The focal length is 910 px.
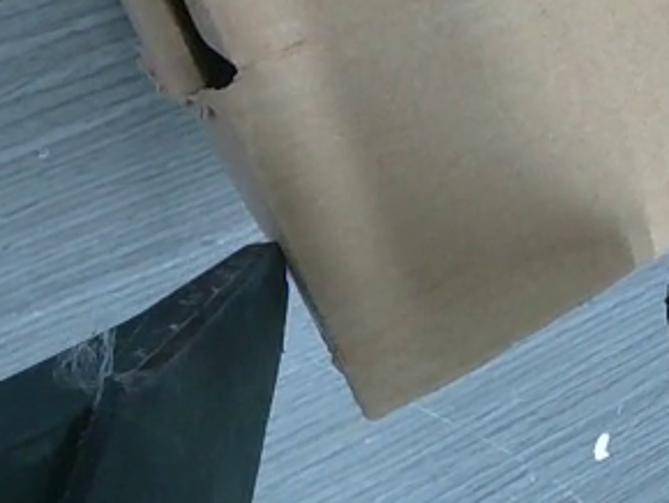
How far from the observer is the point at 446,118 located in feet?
0.447

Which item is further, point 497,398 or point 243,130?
point 497,398

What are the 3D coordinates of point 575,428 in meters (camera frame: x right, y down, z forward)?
(0.073, 0.054, 0.274)

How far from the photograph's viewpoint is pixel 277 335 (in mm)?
150

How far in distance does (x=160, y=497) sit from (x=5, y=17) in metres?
0.132

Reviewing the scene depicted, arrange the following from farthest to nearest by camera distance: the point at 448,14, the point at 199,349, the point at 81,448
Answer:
1. the point at 448,14
2. the point at 199,349
3. the point at 81,448

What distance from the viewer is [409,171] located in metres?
0.137

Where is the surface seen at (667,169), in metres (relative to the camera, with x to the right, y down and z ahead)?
(0.057, -0.014, 0.149)

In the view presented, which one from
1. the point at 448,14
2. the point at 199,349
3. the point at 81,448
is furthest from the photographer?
the point at 448,14

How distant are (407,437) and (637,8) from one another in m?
0.151

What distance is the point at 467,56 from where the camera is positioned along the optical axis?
0.135m

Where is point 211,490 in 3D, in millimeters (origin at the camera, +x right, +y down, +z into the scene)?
(-15, 29, 118)

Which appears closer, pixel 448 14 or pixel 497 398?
pixel 448 14

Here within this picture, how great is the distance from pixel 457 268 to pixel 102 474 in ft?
0.234

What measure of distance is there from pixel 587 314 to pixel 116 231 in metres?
0.134

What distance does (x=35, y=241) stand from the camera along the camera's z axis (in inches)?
8.41

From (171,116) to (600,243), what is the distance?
108 millimetres

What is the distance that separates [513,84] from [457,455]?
0.152 meters

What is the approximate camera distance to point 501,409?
0.865ft

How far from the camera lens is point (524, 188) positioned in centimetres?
14.3

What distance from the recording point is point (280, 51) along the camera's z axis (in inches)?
5.04

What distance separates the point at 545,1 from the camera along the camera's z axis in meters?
0.136

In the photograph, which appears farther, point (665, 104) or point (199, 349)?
point (665, 104)
